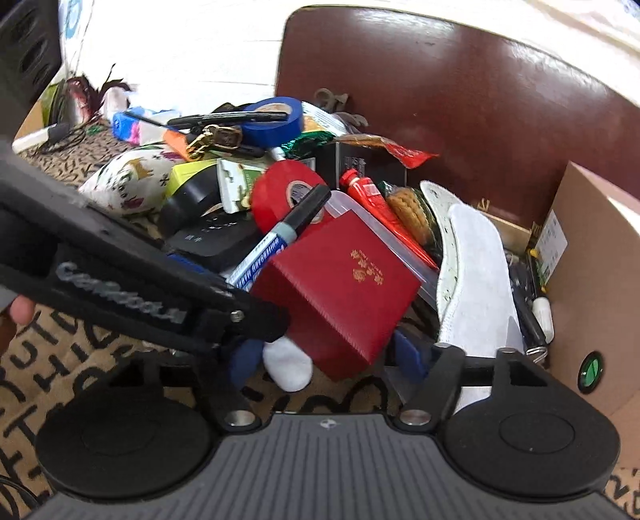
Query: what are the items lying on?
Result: brown fabric with black lettering
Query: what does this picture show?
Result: A gripper's view of a cluttered heap of household odds and ends, with a cardboard box beside it.
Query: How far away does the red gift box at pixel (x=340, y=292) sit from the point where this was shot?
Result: 145 millimetres
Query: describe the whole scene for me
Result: A black gripper is held over a messy pile of small items, including a red box with a gold emblem, a blue and white marker, rolls of tape, a red tube and snack packets. A cardboard box stands on the right and a dark brown glossy panel is behind the pile. The pile sits on brown fabric printed with black letters.
